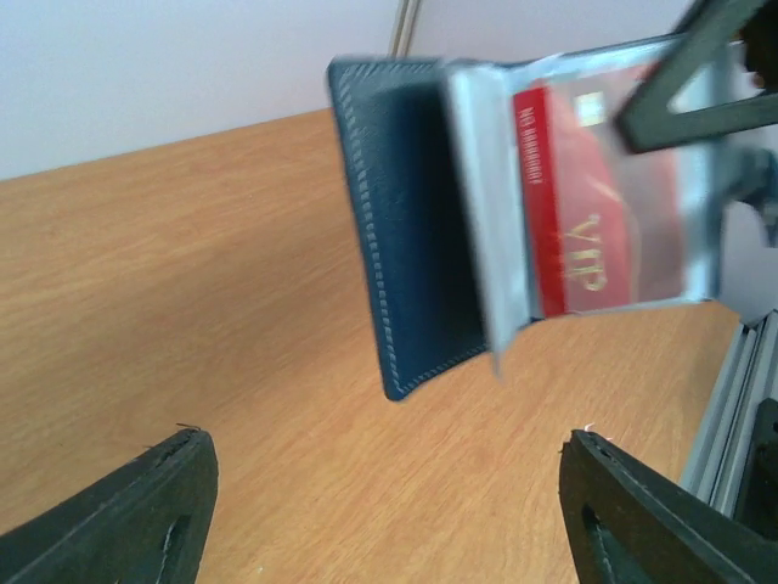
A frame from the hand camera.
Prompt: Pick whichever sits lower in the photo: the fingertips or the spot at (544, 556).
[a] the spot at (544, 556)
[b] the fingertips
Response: a

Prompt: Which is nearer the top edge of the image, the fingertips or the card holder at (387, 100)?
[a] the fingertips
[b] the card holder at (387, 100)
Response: b

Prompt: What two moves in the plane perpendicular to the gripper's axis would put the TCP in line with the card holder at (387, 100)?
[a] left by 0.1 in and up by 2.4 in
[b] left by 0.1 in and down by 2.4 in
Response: a

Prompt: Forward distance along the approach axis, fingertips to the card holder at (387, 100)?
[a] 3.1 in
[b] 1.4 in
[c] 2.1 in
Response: a

